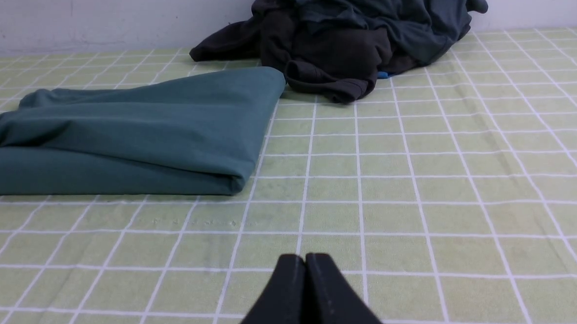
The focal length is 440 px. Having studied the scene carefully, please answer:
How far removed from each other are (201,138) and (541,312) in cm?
31.2

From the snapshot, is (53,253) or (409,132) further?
(409,132)

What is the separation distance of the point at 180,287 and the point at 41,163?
213 mm

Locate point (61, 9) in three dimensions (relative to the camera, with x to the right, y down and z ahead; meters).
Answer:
(-0.424, -0.286, 0.841)

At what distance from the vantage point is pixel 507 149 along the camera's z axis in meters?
0.450

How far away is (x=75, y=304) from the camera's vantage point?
1.050 ft

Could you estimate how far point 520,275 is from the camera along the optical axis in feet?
1.016

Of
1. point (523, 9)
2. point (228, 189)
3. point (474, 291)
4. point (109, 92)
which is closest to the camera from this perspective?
point (474, 291)

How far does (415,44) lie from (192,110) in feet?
1.138

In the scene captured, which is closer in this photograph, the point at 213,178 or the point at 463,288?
the point at 463,288

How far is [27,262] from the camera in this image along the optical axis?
36.4cm

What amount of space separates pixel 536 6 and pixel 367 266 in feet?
2.238

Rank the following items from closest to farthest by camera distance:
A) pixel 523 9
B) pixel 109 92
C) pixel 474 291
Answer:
pixel 474 291, pixel 109 92, pixel 523 9

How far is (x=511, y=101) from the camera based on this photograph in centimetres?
54.4

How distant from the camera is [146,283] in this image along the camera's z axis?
1.086 feet

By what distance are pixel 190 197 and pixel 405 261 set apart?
0.680 ft

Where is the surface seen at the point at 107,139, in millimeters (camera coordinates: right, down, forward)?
(-174, -22, 430)

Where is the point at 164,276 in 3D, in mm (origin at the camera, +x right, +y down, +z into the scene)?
(-93, 87, 336)

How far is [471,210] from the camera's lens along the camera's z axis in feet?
1.223

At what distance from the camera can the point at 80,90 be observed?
2.298ft

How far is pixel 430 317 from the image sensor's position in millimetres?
288

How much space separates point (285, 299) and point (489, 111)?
0.504 metres

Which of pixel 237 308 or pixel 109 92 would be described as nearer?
pixel 237 308
